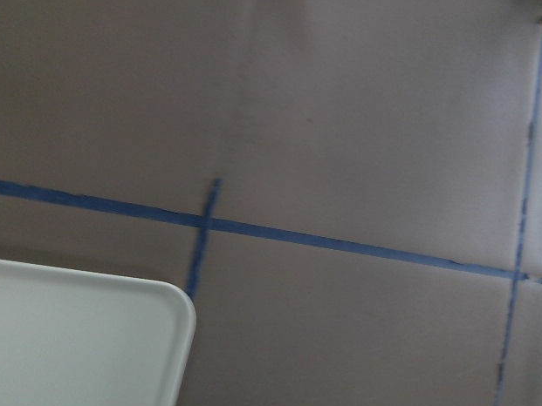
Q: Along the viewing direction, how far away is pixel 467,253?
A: 18.3 in
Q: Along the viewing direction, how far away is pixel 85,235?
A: 11.7 in
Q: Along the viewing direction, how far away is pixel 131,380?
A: 12.1 in
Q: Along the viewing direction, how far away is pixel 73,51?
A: 11.7 in
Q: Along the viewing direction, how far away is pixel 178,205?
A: 12.9 in
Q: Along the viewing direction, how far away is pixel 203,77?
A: 13.3 in
